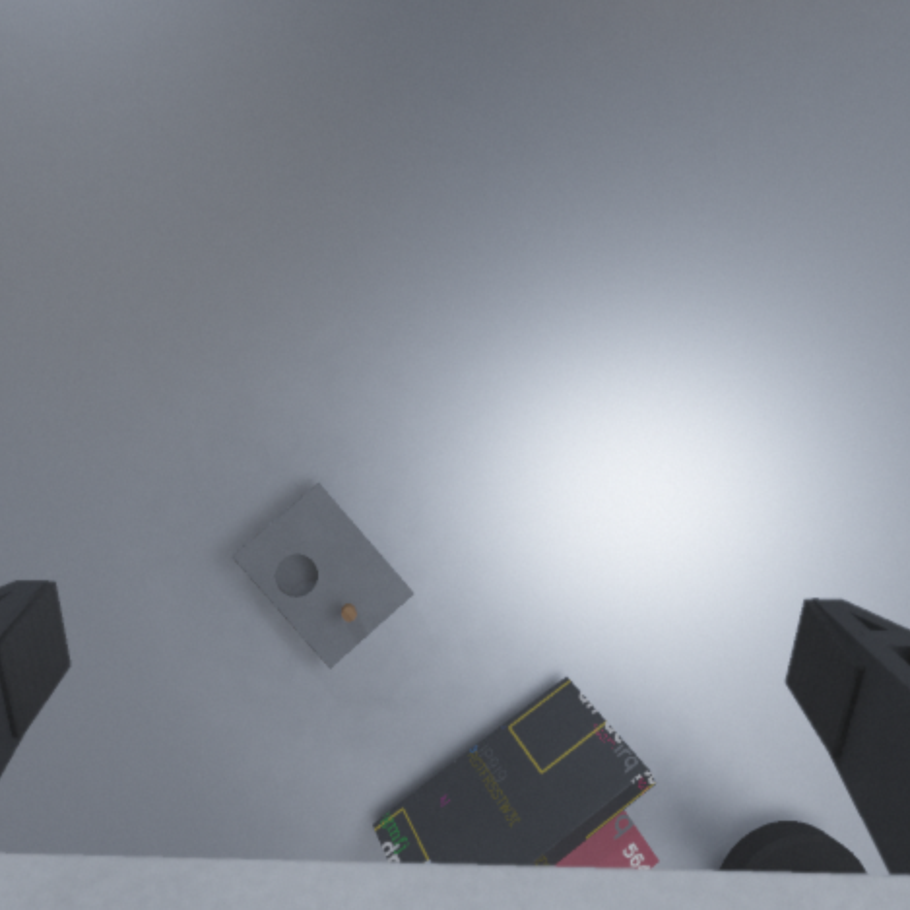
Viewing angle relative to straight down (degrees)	10 deg
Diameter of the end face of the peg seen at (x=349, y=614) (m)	0.008 meters
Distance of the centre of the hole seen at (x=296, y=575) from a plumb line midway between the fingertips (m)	0.038 meters
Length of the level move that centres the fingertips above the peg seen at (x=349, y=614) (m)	0.046 meters
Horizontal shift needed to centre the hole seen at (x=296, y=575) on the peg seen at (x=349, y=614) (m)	0.032 meters
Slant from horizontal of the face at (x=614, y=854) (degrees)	0 deg
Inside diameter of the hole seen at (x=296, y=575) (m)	0.022 meters
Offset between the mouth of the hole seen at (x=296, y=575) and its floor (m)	0.009 meters
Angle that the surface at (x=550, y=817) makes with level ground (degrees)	59 deg
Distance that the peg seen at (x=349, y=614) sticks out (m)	0.011 meters
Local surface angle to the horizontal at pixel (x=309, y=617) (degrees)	0 deg
